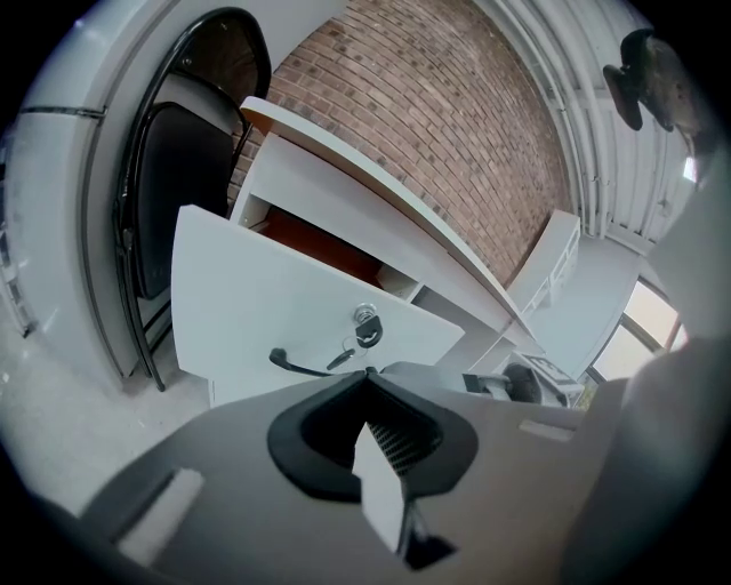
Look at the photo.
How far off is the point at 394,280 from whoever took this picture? Approx. 14.8 inches
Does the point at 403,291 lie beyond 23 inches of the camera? No
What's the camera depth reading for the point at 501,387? Approx. 4.3 inches
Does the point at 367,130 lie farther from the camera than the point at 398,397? Yes
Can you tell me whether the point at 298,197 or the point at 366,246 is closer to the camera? The point at 298,197
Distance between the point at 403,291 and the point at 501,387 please Approx. 9.5 inches
